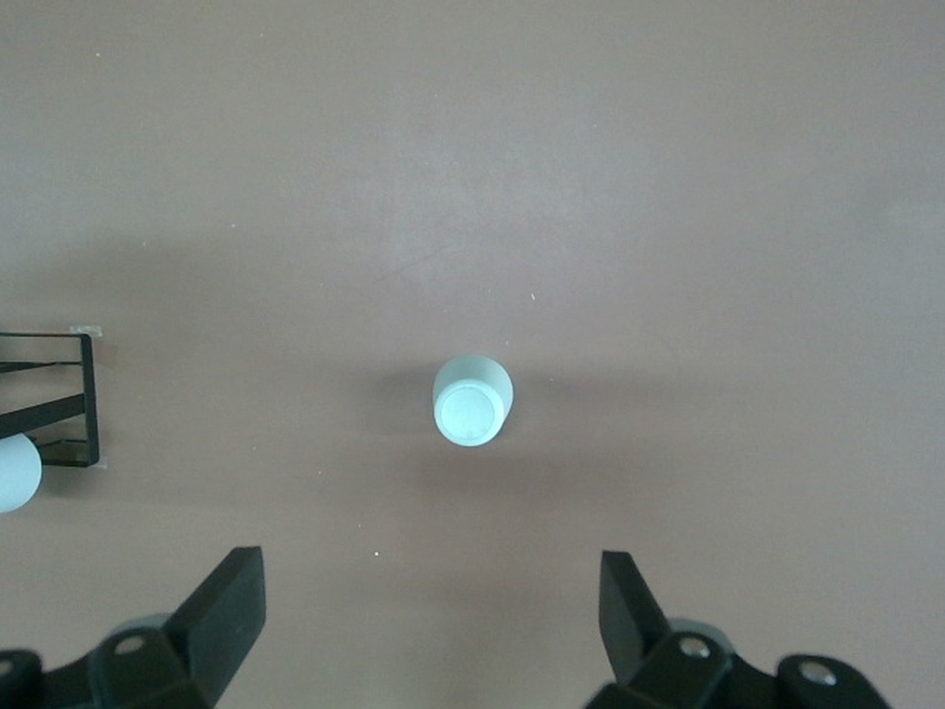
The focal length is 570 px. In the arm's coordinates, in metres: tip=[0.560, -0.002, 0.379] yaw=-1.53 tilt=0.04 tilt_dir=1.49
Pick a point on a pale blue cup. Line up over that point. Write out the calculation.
Pale blue cup: at (474, 384)
Spot straight below the gripper: (475, 389)
Offset right in the image ≈ -0.001 m
Offset up in the image ≈ 0.003 m
Image right, in the arm's axes = (cos(yaw), sin(yaw)) = (cos(-1.53), sin(-1.53)) = (0.041, -0.999)
Image up, in the arm's axes = (-sin(yaw), cos(yaw)) = (0.999, 0.041)
Move = offset right × image right + offset up × image up = -0.001 × (0.041, -0.999) + 0.003 × (0.999, 0.041) = (0.003, 0.001) m
Target = tip + move = (0.560, -0.002) + (0.003, 0.001) = (0.563, -0.001) m
Distance to move = √(0.003² + 0.001²) = 0.003 m
Lined up already (within 0.02 m)? 0.003 < 0.02, so yes
